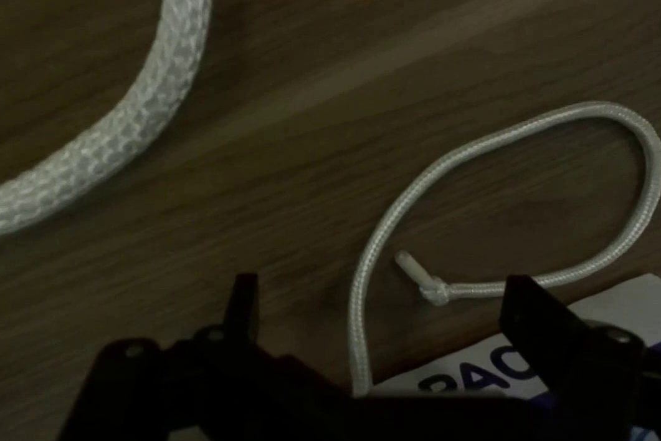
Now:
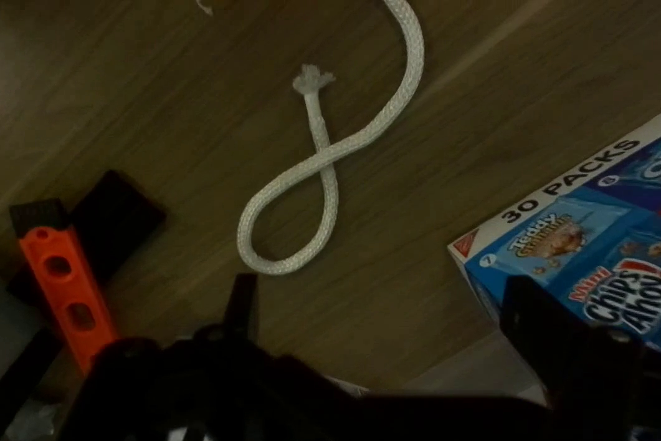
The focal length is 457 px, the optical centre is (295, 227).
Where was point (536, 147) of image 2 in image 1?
[413, 298]
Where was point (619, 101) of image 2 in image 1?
[564, 250]
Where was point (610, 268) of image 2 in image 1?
out of view
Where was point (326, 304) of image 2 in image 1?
out of view
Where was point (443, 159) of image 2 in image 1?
[227, 289]
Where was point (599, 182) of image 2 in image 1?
hidden
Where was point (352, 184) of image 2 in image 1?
out of view
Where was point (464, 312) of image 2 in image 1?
out of view
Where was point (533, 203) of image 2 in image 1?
hidden
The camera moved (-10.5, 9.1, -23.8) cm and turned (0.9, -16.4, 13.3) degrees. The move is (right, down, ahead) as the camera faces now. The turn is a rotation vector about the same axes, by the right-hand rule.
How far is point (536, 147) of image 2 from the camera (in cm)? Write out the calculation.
Match in image 1: (413, 298)
Lens distortion: small
Corrected for the turn = (413, 298) rotated by (-0.9, 16.4, -13.3) degrees = (584, 266)
Disparity in y = 266 - 147 = 119 px
Pixels from centre = 266 - 227 = 39 px
Depth = (focal length * move down - pixels from centre * move ahead) / disparity = (457 * 9.1 - 39 * (-23.8)) / 119 = (4158.7 - (-928.2)) / 119 = 5086.9 / 119 = 42.7 cm
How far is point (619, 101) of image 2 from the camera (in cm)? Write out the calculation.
Match in image 1: (564, 250)
Lens distortion: small
Corrected for the turn = (564, 250) rotated by (-0.9, 16.4, -13.3) degrees = (780, 167)
Disparity in x = 780 - 619 = 161 px
Pixels from centre = 780 - 295 = 485 px
Depth = (focal length * move right - pixels from centre * move ahead) / disparity = (457 * (-10.5) - 485 * (-23.8)) / 161 = (-4798.5 - (-11543)) / 161 = 6744.5 / 161 = 41.9 cm
